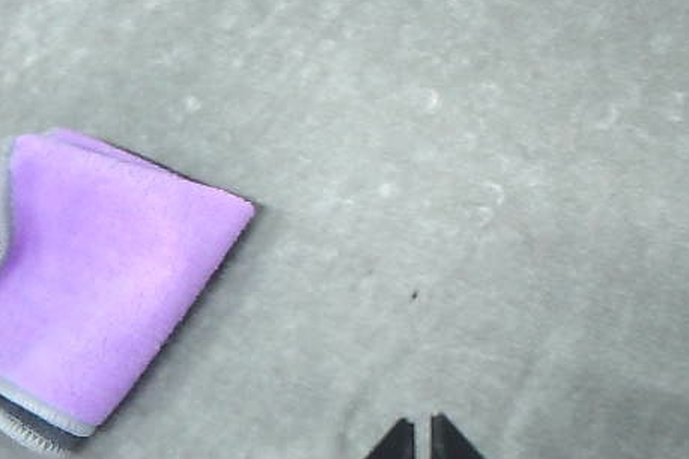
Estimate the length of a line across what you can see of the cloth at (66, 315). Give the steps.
Actual size ≈ 13.6 cm
Edges: (9, 437), (141, 158)
Apparent size = √((141 - 9)² + (437 - 158)²) = 309 px
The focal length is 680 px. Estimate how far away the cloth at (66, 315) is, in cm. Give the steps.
Distance from the camera = focal length · actual size / apparent size = 680 · 13.6 / 309 = 29.9 cm
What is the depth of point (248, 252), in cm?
31.1
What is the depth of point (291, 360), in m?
0.283
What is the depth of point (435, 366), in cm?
26.9
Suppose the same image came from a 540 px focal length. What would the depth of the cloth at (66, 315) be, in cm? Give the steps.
Distance from the camera = focal length · actual size / apparent size = 540 · 13.6 / 309 = 23.8 cm
